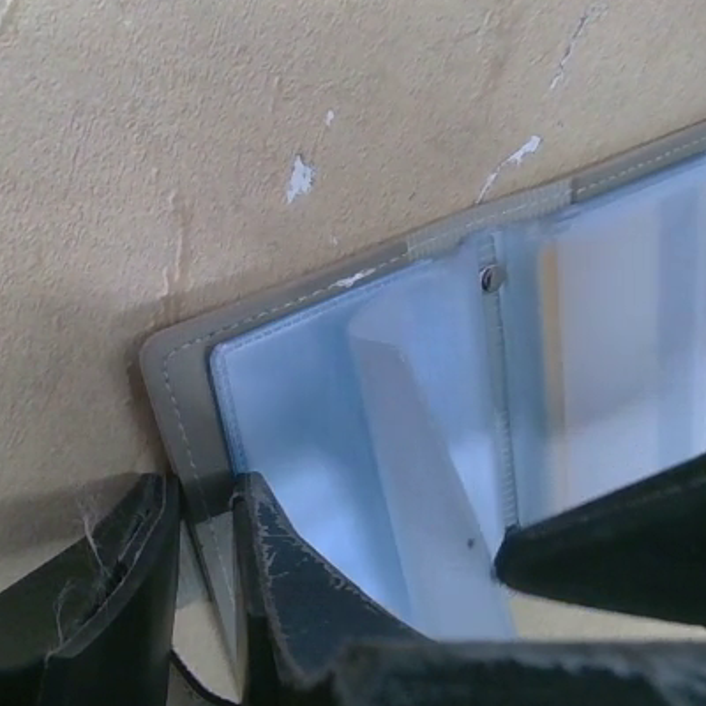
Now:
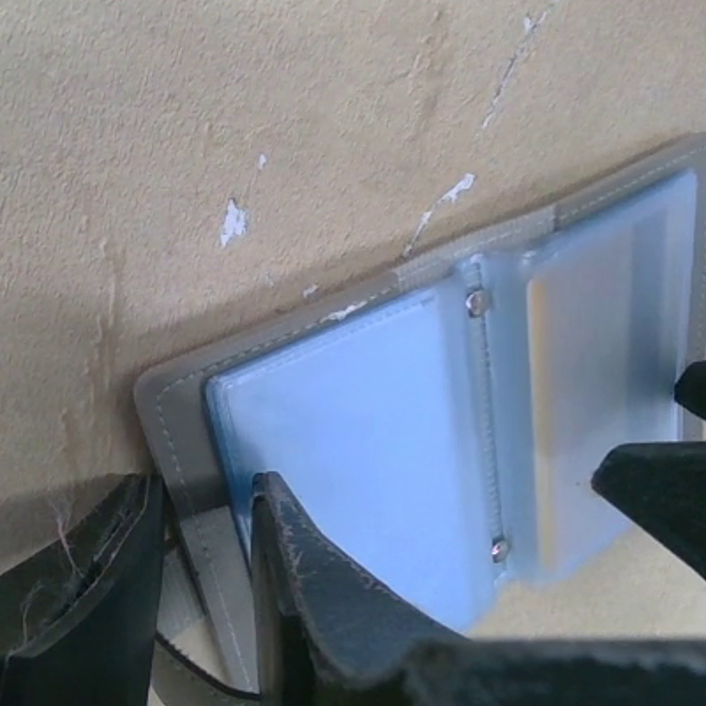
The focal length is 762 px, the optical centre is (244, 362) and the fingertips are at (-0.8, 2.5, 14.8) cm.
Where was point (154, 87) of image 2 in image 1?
[226, 39]
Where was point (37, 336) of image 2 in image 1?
[105, 287]
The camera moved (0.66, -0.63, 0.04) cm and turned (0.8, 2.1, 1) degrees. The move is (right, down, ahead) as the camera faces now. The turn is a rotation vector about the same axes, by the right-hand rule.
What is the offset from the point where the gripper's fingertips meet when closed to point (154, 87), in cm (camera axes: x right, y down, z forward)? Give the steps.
In image 1: (226, 39)
Lens distortion: small
Corrected for the turn = (226, 39) rotated by (-0.8, -2.1, -1) degrees = (193, 52)
Shift in x = 193 - 154 = 39 px
Pixels from centre = 193 - 244 = -51 px
Depth = (focal length * move right - pixels from centre * move ahead) / shift = (762 * 0.66 - (-51) * 0.04) / 39 = (502.92 - (-2.04)) / 39 = 504.96 / 39 = 12.9 cm
Right of the camera = (x - centre x) * depth / focal length = (154 - 244) * 12.9 / 762 = -1.5 cm
Down from the camera = (y - centre y) * depth / focal length = (87 - 362) * 12.9 / 762 = -4.7 cm
From the fingertips = (right, down, depth) - fingertips = (-1.5, -4.7, 12.9) - (-0.8, 2.5, 14.8) = (-0.7, -7.2, -1.9) cm
Between the fingers? no
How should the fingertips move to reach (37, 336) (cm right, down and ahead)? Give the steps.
In image 1: (105, 287)
Lens distortion: small
Corrected for the turn = (105, 287) rotated by (-0.8, -2.1, -1) degrees = (75, 300)
Shift in x = 75 - 37 = 38 px
Pixels from centre = 75 - 244 = -169 px
Depth = (focal length * move right - pixels from centre * move ahead) / shift = (762 * 0.66 - (-169) * 0.04) / 38 = (502.92 - (-6.76)) / 38 = 509.68 / 38 = 13.4 cm
Right of the camera = (x - centre x) * depth / focal length = (37 - 244) * 13.4 / 762 = -3.6 cm
Down from the camera = (y - centre y) * depth / focal length = (336 - 362) * 13.4 / 762 = -0.5 cm
From the fingertips = (right, down, depth) - fingertips = (-3.6, -0.5, 13.4) - (-0.8, 2.5, 14.8) = (-2.8, -3.0, -1.4) cm
Between the fingers? no
